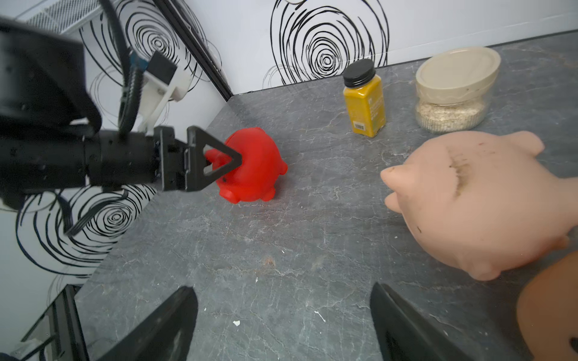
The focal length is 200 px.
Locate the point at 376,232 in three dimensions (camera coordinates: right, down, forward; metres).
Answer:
(0.118, 0.061, 0.254)

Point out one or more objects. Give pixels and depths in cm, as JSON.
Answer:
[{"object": "pink pig", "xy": [475, 200], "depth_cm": 14.2}]

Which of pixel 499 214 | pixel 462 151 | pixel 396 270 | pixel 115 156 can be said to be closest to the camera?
pixel 499 214

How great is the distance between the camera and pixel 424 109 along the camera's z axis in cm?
27.6

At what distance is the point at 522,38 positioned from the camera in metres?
0.329

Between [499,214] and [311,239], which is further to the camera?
[311,239]

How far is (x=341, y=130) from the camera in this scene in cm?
38.5

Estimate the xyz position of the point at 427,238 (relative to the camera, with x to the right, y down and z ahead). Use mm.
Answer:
(123, 46, 171)

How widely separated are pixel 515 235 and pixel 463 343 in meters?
0.102

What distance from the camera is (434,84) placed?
0.244 metres

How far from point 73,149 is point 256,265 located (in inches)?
9.52

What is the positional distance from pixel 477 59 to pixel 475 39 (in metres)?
0.200

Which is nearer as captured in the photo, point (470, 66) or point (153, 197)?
point (470, 66)

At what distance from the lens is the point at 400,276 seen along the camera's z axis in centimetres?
21.7

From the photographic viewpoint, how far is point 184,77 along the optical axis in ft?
0.807

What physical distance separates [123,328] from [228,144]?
36.2cm

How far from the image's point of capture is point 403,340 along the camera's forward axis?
7.5 centimetres

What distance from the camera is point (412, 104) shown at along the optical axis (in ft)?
1.113
